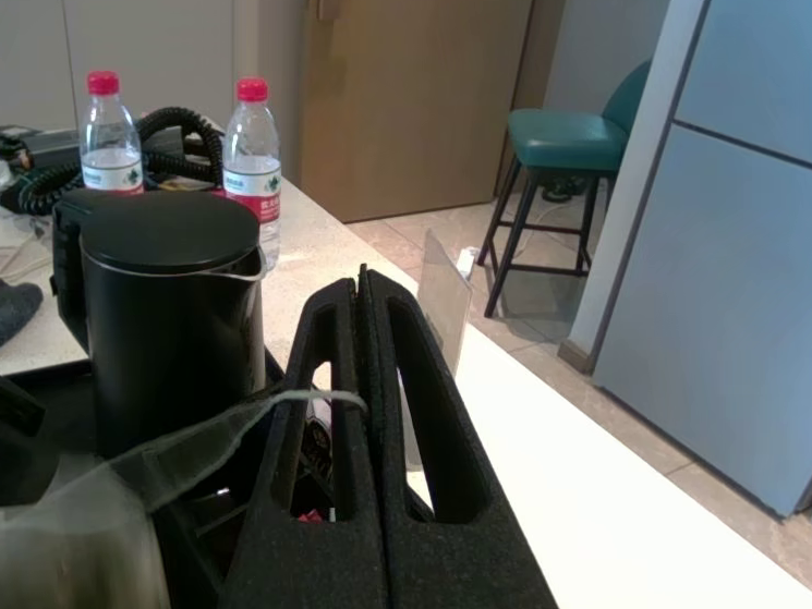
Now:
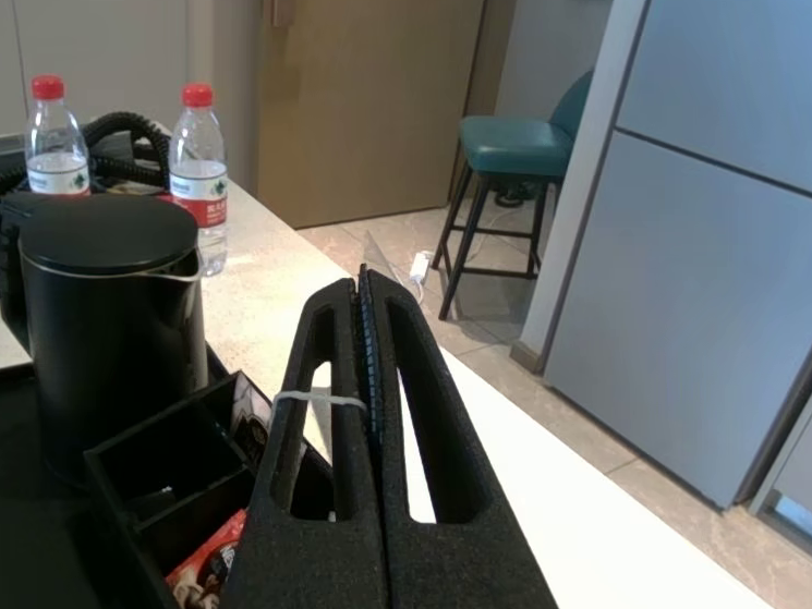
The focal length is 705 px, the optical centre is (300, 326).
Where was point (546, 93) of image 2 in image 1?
[599, 85]
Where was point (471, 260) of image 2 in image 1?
[518, 257]
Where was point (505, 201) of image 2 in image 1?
[552, 196]
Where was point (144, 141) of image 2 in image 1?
[194, 136]
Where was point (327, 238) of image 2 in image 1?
[371, 233]
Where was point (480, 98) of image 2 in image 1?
[528, 91]
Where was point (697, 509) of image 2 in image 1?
[755, 516]
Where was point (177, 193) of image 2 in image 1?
[230, 189]
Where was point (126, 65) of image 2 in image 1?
[172, 60]
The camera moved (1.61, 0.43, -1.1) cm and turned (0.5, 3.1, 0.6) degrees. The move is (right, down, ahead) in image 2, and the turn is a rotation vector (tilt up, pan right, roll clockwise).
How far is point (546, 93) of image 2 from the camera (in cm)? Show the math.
Same point in image 1: (599, 85)
Lens distortion: small
With the camera's turn undone = (599, 85) rotated by (-0.5, -3.1, -0.6) degrees = (552, 94)
Parallax in x = 552 - 546 = 6 px, too small to triangulate
Depth by eye: about 333.7 cm
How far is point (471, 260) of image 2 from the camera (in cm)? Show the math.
Same point in image 1: (518, 257)
Lens distortion: small
With the camera's turn undone = (518, 257) rotated by (-0.5, -3.1, -0.6) degrees = (476, 262)
Parallax in x = 476 - 471 = 5 px, too small to triangulate
Depth by eye: about 252.7 cm
